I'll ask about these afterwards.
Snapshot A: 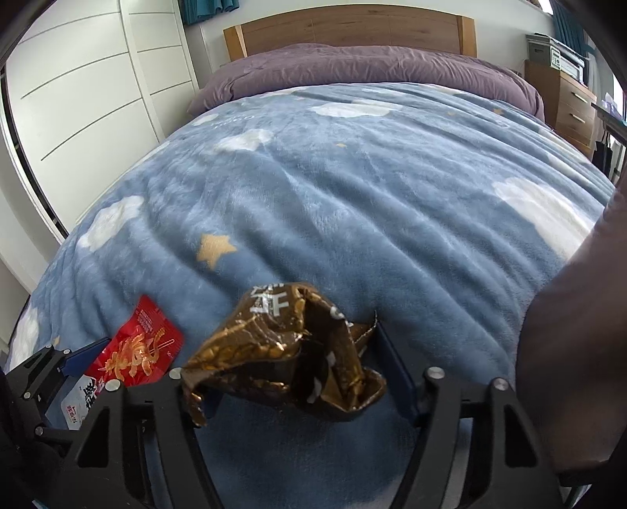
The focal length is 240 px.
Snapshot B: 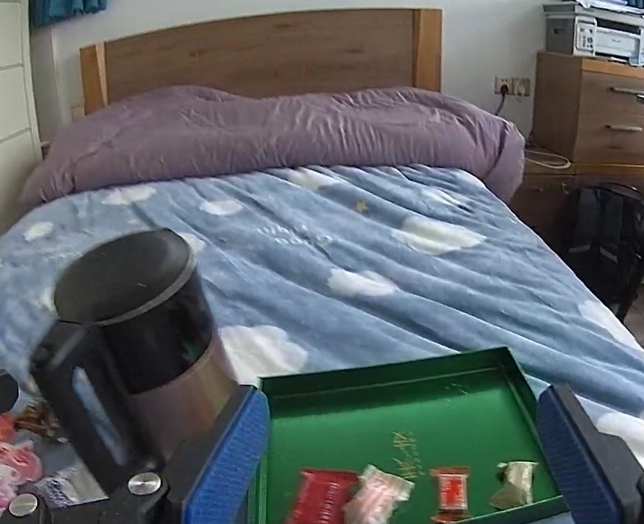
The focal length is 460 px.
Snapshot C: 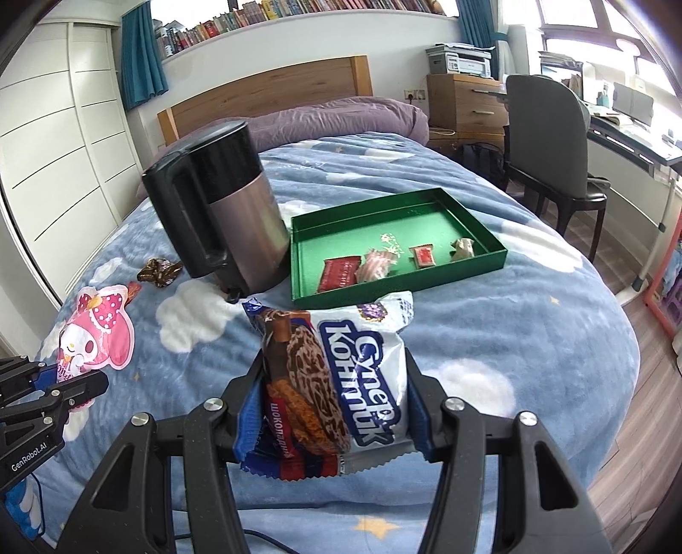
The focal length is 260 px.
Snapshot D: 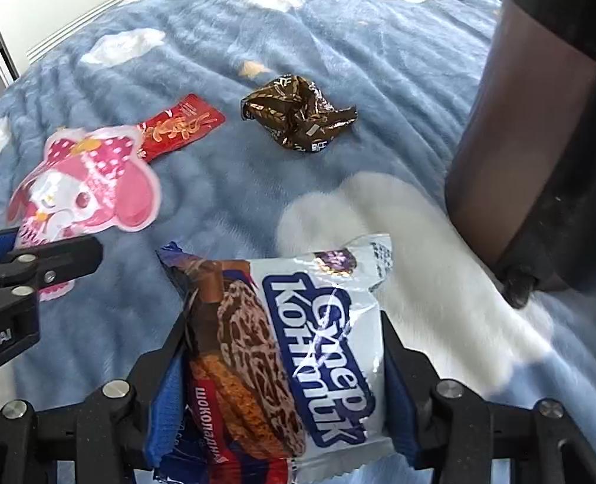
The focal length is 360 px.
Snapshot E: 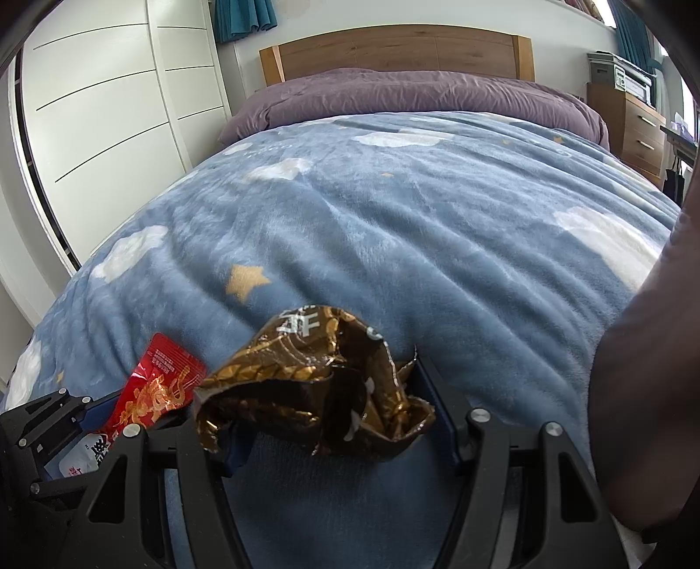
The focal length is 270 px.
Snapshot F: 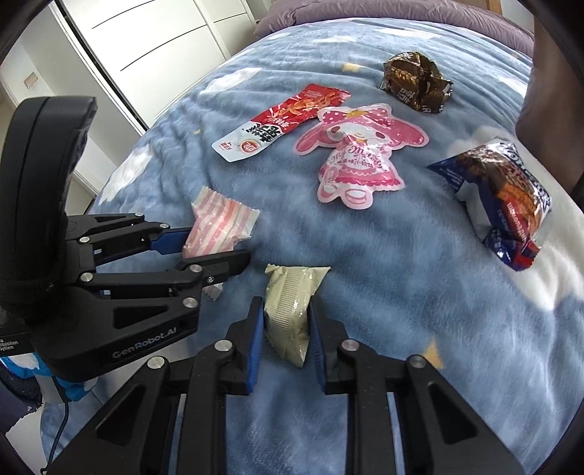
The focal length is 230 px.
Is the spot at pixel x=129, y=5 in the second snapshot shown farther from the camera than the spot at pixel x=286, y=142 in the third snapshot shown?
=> yes
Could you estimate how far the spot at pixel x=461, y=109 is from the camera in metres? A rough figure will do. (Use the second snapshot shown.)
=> 1.32 m
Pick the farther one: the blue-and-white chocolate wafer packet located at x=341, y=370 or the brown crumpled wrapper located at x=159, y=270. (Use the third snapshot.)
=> the brown crumpled wrapper
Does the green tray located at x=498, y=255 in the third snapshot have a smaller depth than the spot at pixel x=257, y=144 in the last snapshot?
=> no
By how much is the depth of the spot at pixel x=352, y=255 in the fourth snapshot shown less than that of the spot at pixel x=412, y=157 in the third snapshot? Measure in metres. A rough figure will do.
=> 0.61 m
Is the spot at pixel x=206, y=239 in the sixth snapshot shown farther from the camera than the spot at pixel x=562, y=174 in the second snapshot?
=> no
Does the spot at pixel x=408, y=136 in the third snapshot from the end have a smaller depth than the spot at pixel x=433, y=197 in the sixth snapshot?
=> no
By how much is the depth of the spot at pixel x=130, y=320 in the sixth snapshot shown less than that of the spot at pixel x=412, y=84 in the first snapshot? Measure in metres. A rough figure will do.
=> 0.53 m
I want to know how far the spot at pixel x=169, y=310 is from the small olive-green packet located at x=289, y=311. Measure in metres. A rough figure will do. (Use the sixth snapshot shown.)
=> 0.06 m
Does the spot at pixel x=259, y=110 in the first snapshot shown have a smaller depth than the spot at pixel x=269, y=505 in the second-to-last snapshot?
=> no
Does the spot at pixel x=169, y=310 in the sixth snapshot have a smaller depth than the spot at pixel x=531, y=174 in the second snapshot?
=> yes
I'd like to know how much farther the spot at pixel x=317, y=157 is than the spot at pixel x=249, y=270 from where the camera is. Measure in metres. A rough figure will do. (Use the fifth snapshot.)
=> 0.19 m
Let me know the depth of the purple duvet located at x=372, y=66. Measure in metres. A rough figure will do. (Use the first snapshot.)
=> 0.64 m
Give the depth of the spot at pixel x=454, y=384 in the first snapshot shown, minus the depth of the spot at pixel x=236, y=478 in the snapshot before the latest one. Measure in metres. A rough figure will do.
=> -0.02 m
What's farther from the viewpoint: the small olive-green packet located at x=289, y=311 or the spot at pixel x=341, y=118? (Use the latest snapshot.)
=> the spot at pixel x=341, y=118
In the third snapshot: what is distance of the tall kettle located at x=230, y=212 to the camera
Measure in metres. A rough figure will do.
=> 0.30 m
